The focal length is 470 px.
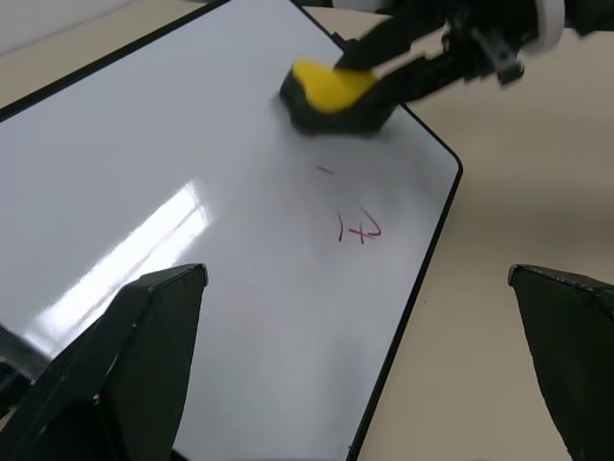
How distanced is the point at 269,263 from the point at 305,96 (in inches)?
3.82

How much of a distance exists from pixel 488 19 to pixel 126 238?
20.2 centimetres

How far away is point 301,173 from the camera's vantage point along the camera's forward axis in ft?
0.828

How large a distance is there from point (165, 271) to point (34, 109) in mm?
134

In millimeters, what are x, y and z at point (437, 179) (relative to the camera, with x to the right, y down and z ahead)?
(91, -35, 320)

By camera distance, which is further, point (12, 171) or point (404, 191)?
point (404, 191)

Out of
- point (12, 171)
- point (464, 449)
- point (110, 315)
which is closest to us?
point (110, 315)

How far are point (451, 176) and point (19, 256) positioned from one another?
27.1 centimetres

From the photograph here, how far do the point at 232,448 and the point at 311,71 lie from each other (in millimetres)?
192

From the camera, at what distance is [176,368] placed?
0.084 m

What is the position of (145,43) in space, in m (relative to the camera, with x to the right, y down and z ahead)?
(-0.082, -0.096, 0.239)

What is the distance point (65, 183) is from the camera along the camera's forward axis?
18.1 centimetres

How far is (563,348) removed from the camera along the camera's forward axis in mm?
81

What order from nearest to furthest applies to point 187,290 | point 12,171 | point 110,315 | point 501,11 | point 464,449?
point 110,315, point 187,290, point 12,171, point 464,449, point 501,11

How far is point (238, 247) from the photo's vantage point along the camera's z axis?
210mm

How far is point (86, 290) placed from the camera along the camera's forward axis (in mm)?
167

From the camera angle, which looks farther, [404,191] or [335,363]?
[404,191]

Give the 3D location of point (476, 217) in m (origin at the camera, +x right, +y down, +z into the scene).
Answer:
(0.118, -0.009, 0.317)

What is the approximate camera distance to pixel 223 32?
274mm

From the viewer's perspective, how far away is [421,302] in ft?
0.862

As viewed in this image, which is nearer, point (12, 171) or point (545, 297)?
point (545, 297)

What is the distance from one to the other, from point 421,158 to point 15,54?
0.577m

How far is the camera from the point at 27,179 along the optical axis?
0.570 feet
